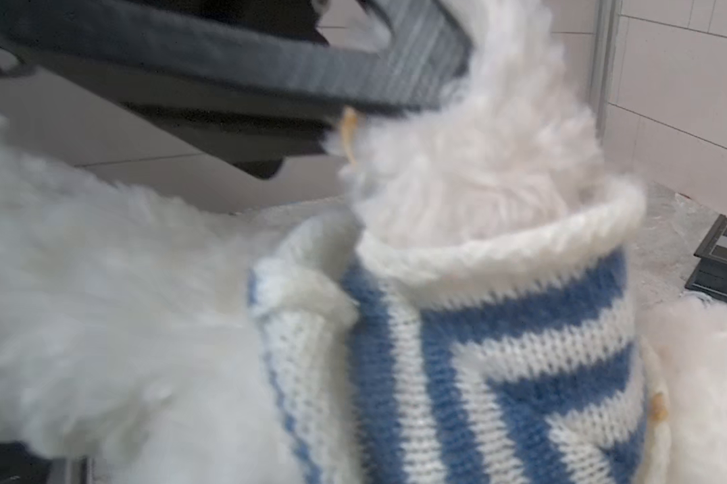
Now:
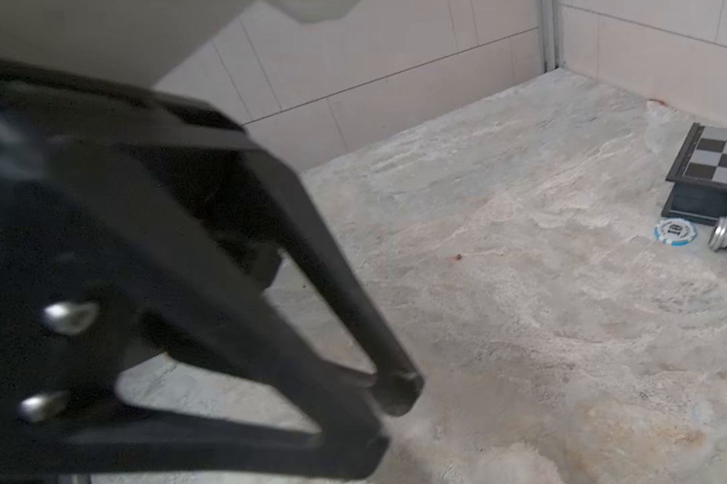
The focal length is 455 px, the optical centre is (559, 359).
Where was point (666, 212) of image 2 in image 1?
[689, 285]
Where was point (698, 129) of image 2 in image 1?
[725, 220]
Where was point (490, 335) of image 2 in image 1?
hidden
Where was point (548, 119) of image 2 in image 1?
hidden
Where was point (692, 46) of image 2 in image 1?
[722, 154]
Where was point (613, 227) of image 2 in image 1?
[639, 288]
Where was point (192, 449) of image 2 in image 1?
moved
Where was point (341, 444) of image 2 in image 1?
moved
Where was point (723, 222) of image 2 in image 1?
out of view
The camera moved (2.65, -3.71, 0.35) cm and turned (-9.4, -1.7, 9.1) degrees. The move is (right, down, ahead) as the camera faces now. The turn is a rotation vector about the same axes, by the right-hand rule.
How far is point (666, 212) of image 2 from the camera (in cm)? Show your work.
In image 1: (689, 285)
Lens distortion: small, but non-square pixels can throw off triangulation
Depth ≈ 47.4 cm
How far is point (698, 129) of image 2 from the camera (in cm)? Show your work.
In image 1: (725, 220)
Lens distortion: small, but non-square pixels can throw off triangulation
Depth ≈ 51.2 cm
